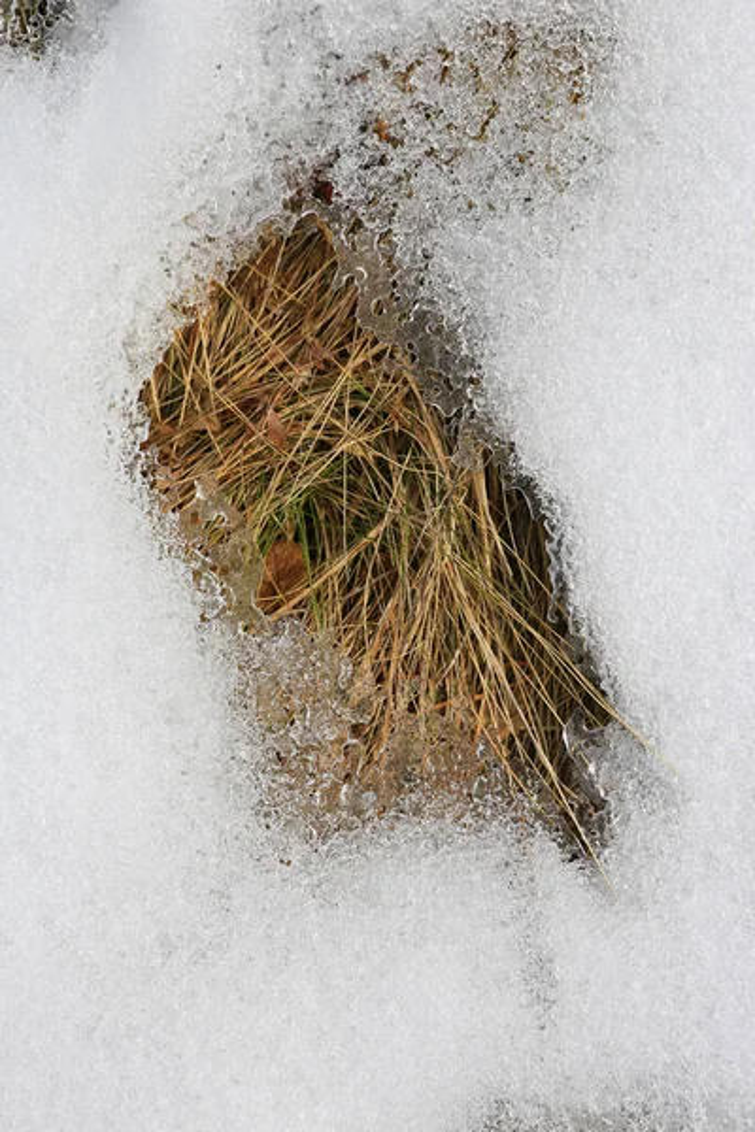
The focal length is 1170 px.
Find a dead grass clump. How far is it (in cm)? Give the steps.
Pixel: (365, 551)
Endpoints: (218, 285), (580, 834)
Span in pixels = √((580 - 218)² + (834 - 285)²) = 658 px
True span ≈ 38.3 cm
Depth = focal length · true span / span in pixels = 1170 · 38.3 / 658 = 68.1 cm
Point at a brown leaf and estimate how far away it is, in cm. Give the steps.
Pixel: (282, 576)
Endpoints: (268, 612), (293, 542)
Span in pixels = √((293 - 268)² + (612 - 542)²) = 74 px
True span ≈ 4.4 cm
Depth = focal length · true span / span in pixels = 1170 · 4.4 / 74 = 69.6 cm
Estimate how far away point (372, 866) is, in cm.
66.1
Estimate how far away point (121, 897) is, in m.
0.641
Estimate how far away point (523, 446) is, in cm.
64.2
